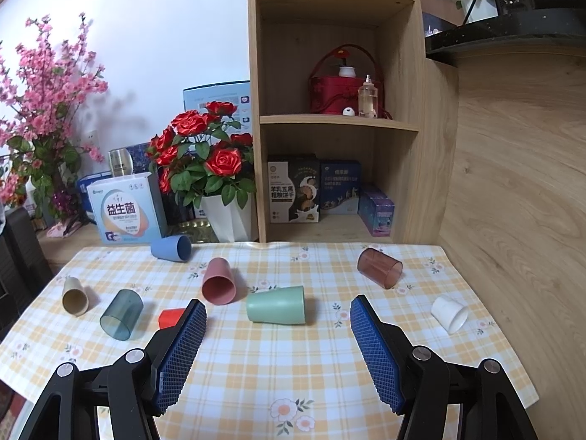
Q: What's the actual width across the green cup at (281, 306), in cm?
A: To fit around the green cup at (281, 306), the fingers should spread 6.3 cm.
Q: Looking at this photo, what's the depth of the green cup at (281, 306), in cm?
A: The green cup at (281, 306) lies at roughly 44.3 cm from the camera.
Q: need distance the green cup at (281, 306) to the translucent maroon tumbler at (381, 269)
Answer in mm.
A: The green cup at (281, 306) and the translucent maroon tumbler at (381, 269) are 246 mm apart.
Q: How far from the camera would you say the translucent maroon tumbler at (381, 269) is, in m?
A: From the viewpoint of this photo, the translucent maroon tumbler at (381, 269) is 0.535 m away.
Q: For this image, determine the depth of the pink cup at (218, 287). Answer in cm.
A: From the viewpoint of this photo, the pink cup at (218, 287) is 54.3 cm away.
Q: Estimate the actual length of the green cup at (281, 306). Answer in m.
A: Taking its longest dimension, the green cup at (281, 306) measures about 0.103 m.
